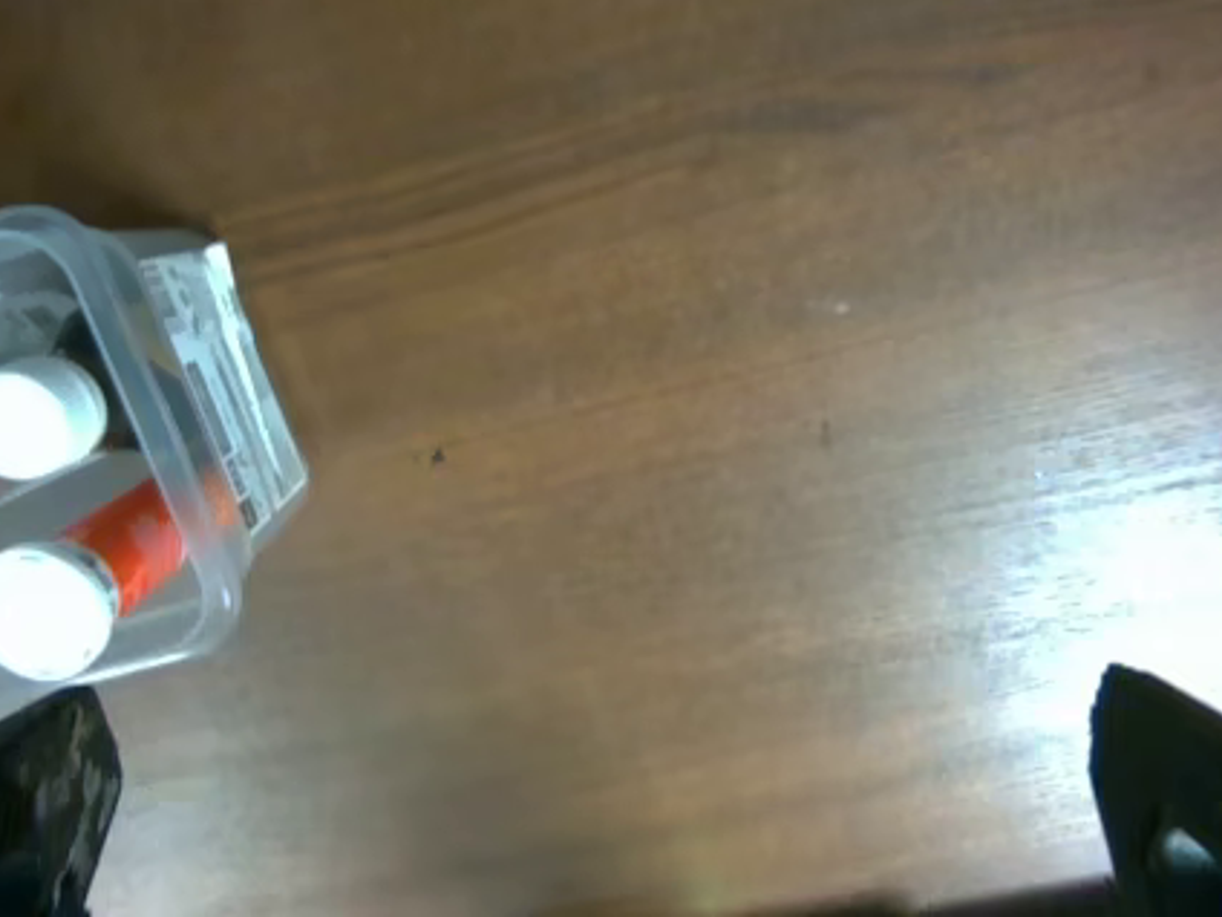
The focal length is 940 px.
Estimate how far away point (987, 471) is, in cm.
33.1
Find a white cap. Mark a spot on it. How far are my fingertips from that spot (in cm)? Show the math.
Where the fingertips would meet: at (563, 738), depth ≈ 9.5 cm
White cap: at (33, 408), depth ≈ 23.4 cm
Forward = object depth - fingertip depth = 23.4 - 9.5 = 13.9 cm
Right of the fingertips ≈ -13.4 cm
Down from the fingertips ≈ -3.1 cm
Total distance = √(forward² + right² + down²) = √(13.9² + (-13.4)² + (-3.1)²) = 19.6 cm
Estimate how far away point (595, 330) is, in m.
0.333
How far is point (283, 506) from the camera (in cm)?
33.2
